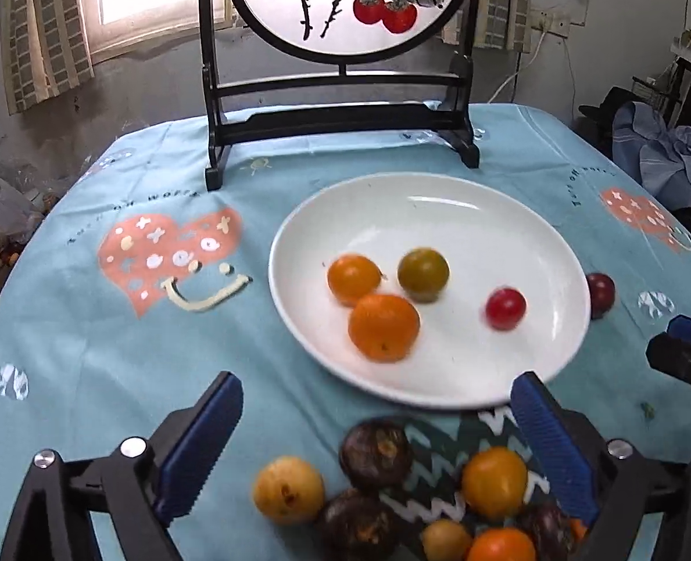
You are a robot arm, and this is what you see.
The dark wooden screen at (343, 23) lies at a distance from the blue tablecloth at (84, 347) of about 444 millimeters.
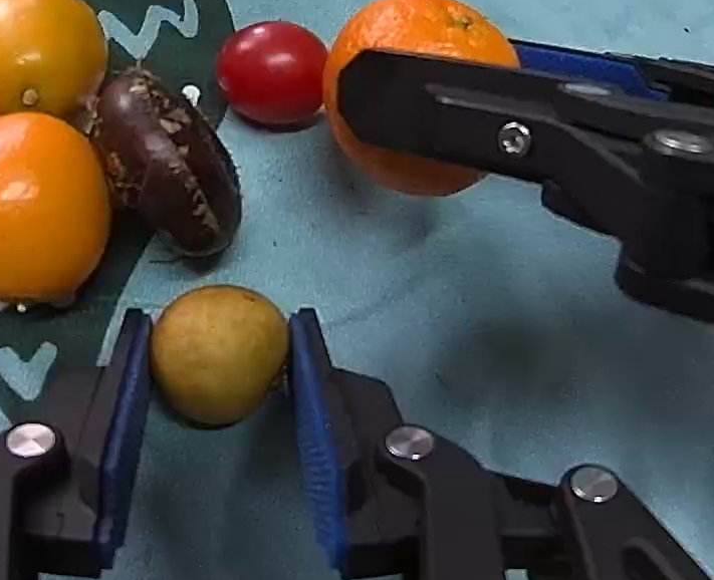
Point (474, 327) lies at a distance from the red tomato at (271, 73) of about 82 millimeters.
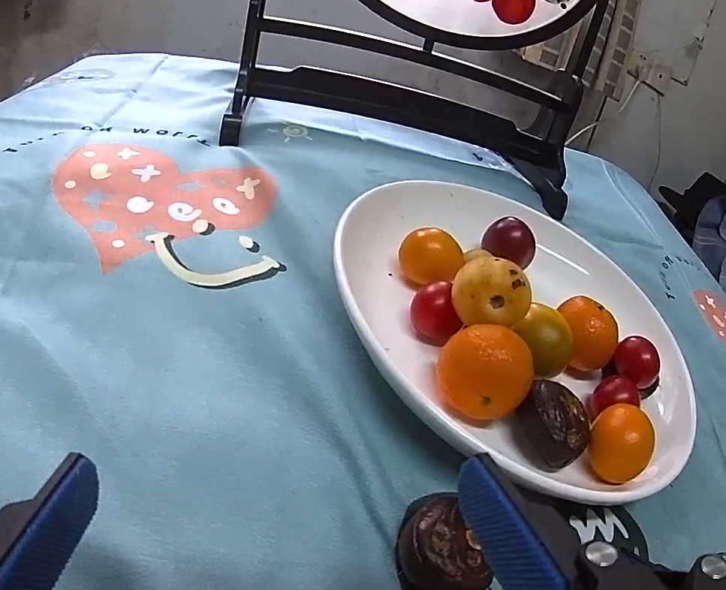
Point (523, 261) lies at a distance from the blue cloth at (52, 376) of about 290 millimeters.
